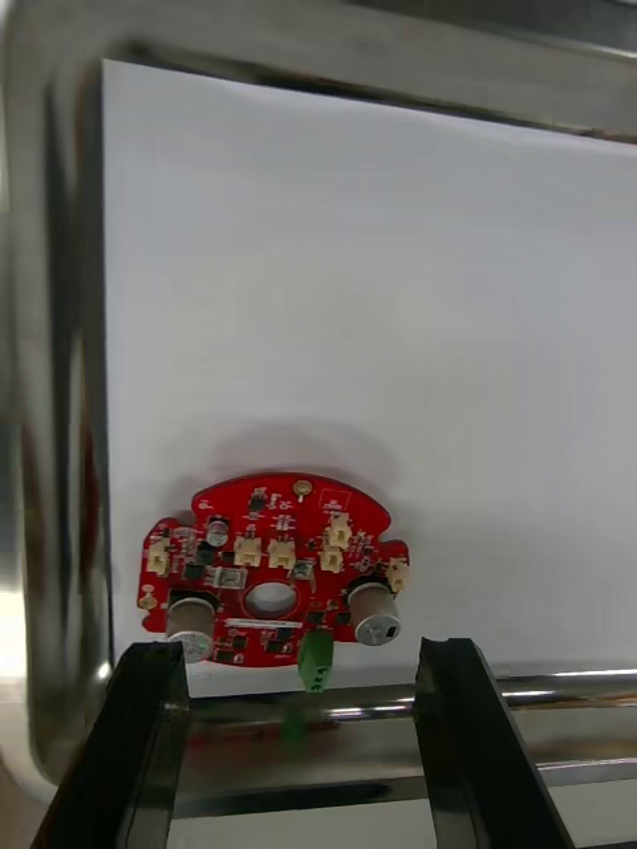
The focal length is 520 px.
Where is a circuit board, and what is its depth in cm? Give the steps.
Position in the image: (272, 561)
Edge pixels: (141, 569), (408, 569)
Apparent size = 408 - 141 = 267 px
Actual size ≈ 9.0 cm
Distance = focal length * actual size / apparent size = 520 * 9.0 / 267 = 17.5 cm
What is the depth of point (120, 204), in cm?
14.3
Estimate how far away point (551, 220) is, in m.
0.17
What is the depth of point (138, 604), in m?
0.18
